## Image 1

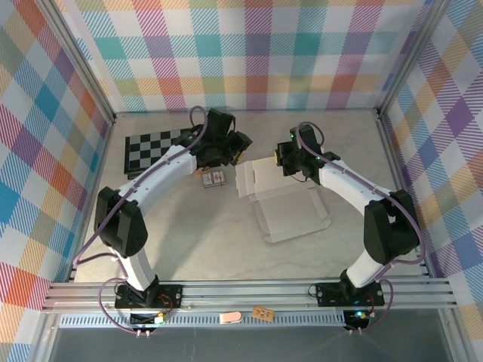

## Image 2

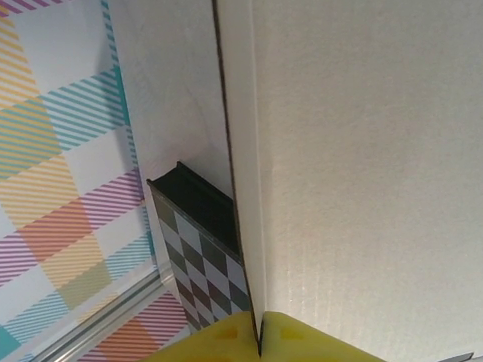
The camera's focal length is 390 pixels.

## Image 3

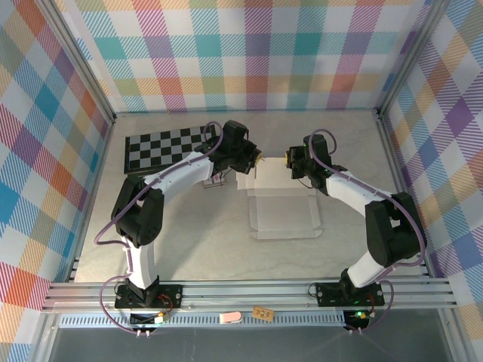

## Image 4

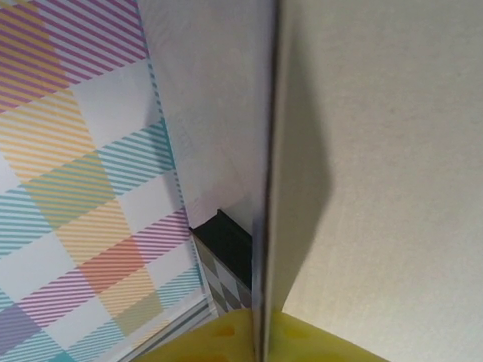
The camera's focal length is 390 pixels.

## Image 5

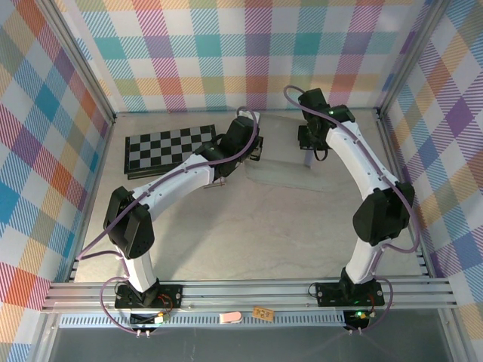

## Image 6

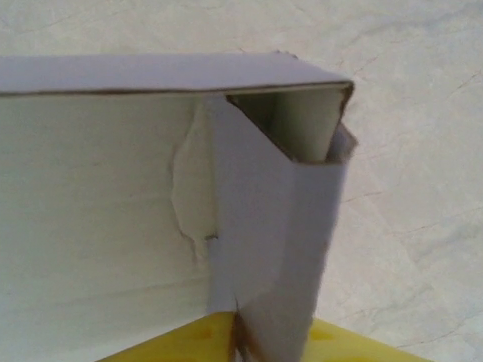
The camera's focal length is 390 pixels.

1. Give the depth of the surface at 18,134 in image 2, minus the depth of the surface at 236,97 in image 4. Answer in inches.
5.2
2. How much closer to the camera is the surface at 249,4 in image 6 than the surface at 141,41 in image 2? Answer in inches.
2.6
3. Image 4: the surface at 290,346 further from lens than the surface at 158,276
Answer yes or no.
No
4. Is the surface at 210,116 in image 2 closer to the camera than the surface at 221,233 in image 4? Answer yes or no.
Yes
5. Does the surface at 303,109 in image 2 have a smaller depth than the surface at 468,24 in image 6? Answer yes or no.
Yes
